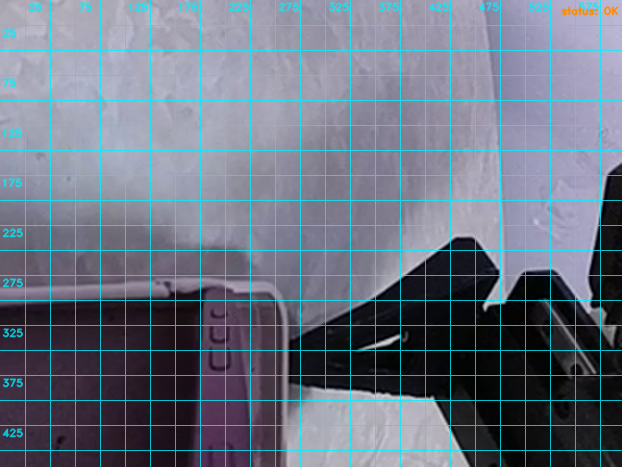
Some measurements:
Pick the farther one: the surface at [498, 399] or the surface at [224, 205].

My answer is the surface at [498, 399].

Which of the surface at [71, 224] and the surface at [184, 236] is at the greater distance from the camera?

That would be the surface at [184, 236].

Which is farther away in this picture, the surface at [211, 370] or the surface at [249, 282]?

Farther: the surface at [249, 282]

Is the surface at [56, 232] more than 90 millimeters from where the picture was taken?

yep

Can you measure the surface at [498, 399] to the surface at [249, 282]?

I'd say 108 millimeters.

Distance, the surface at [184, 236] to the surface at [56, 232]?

Straight line: 46 millimeters.

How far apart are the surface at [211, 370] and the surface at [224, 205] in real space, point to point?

I'd say 76 millimeters.

